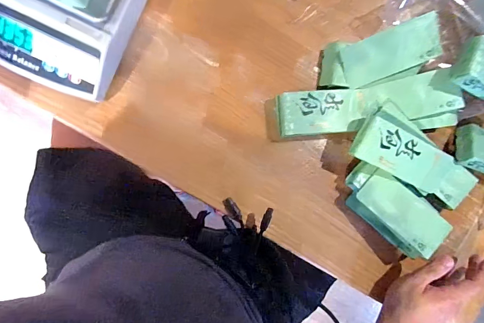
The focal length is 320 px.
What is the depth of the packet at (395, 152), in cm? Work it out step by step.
Opposite edges: (359, 129), (446, 174)
Real size ≈ 13.4 cm
Size in the image = √((446 - 359)² + (174 - 129)²) = 98 px
Distance from the camera = focal length × real size / size in the image = 320 × 13.4 / 98 = 43.8 cm
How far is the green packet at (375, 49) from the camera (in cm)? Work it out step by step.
Opposite edges: (318, 75), (440, 37)
Real size ≈ 17.5 cm
Size in the image = √((440 - 318)² + (75 - 37)²) = 128 px
Distance from the camera = focal length × real size / size in the image = 320 × 17.5 / 128 = 43.8 cm
